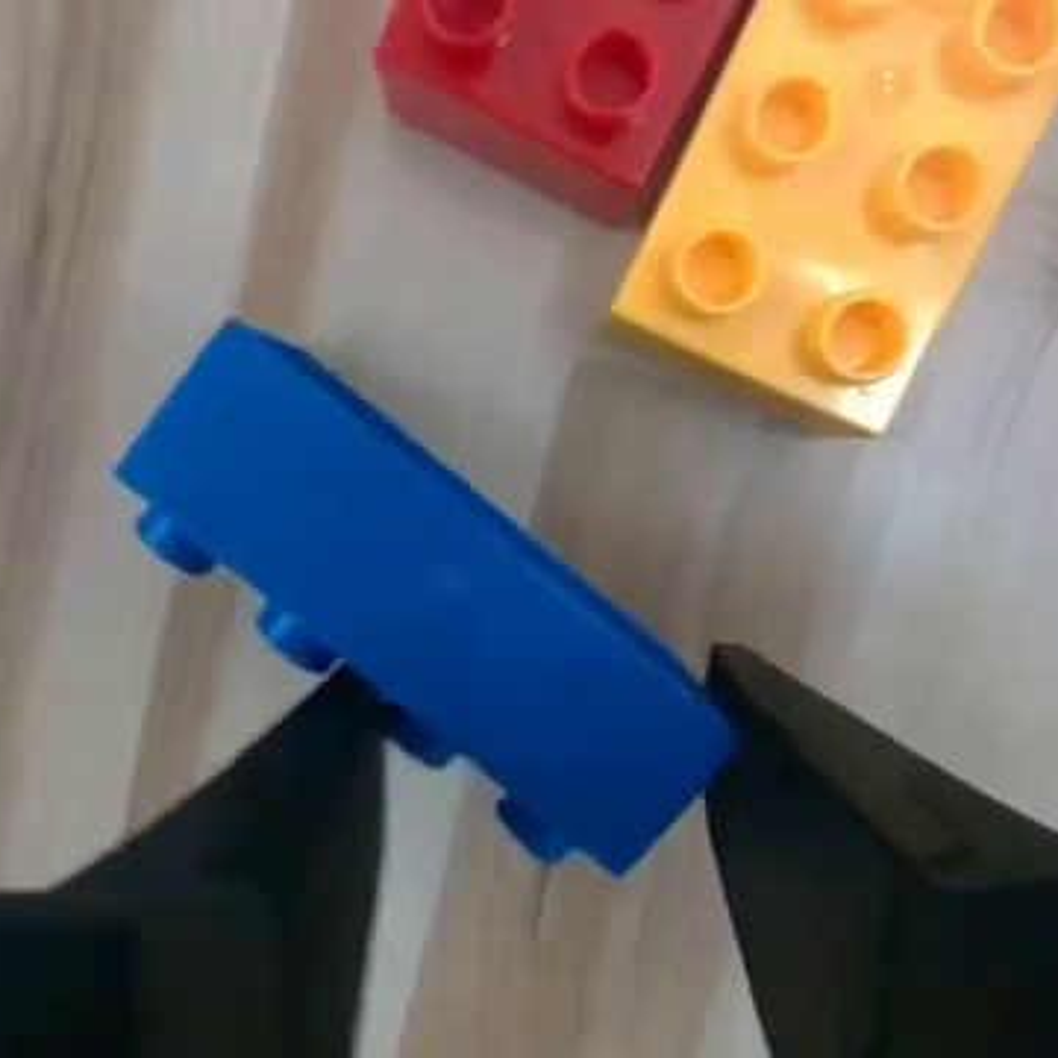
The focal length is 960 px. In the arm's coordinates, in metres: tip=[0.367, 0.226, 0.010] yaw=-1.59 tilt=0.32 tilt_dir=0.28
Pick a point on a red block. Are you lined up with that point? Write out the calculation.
Red block: pixel (556, 74)
Going straight down, the gripper lands at: (528, 695)
Offset right in the picture ≈ 0.003 m
Offset up in the picture ≈ 0.066 m
Picture right, in the arm's axes = (cos(yaw), sin(yaw)) = (cos(-1.59), sin(-1.59)) = (-0.019, -1.000)
Picture up, in the arm's axes = (-sin(yaw), cos(yaw)) = (1.000, -0.019)
Move = offset right × picture right + offset up × picture up = 0.003 × (-0.019, -1.000) + 0.066 × (1.000, -0.019) = (0.066, -0.004) m
Target = tip + move = (0.367, 0.226) + (0.066, -0.004) = (0.433, 0.222) m
Length of the move = √(0.066² + (-0.004)²) = 0.066 m
Lined up (within 0.02 m)? 0.066 ≥ 0.02, so no
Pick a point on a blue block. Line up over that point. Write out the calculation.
Blue block: pixel (395, 633)
Going straight down, the gripper lands at: (528, 695)
Offset right in the picture ≈ -0.012 m
Offset up in the picture ≈ 0.011 m
Picture right, in the arm's axes = (cos(yaw), sin(yaw)) = (cos(-1.59), sin(-1.59)) = (-0.019, -1.000)
Picture up, in the arm's axes = (-sin(yaw), cos(yaw)) = (1.000, -0.019)
Move = offset right × picture right + offset up × picture up = -0.012 × (-0.019, -1.000) + 0.011 × (1.000, -0.019) = (0.011, 0.012) m
Target = tip + move = (0.367, 0.226) + (0.011, 0.012) = (0.378, 0.238) m
Length of the move = √(0.011² + 0.012²) = 0.016 m
Lined up before the move (within 0.02 m)? 0.016 < 0.02, so yes
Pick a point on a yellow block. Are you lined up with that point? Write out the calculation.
Yellow block: pixel (865, 192)
Going straight down, the gripper lands at: (528, 695)
Offset right in the picture ≈ 0.033 m
Offset up in the picture ≈ 0.054 m
Picture right, in the arm's axes = (cos(yaw), sin(yaw)) = (cos(-1.59), sin(-1.59)) = (-0.019, -1.000)
Picture up, in the arm's axes = (-sin(yaw), cos(yaw)) = (1.000, -0.019)
Move = offset right × picture right + offset up × picture up = 0.033 × (-0.019, -1.000) + 0.054 × (1.000, -0.019) = (0.053, -0.034) m
Target = tip + move = (0.367, 0.226) + (0.053, -0.034) = (0.420, 0.192) m
Length of the move = √(0.053² + (-0.034)²) = 0.063 m
Lined up (within 0.02 m)? 0.063 ≥ 0.02, so no
